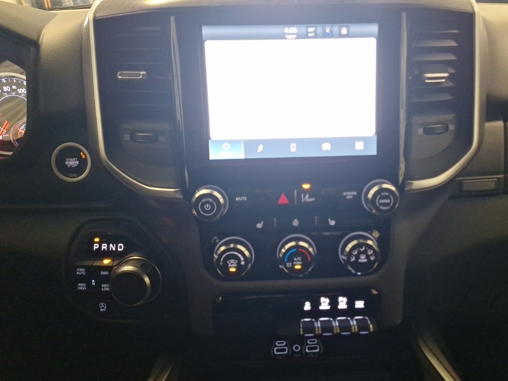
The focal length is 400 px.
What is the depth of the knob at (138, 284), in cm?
45.6
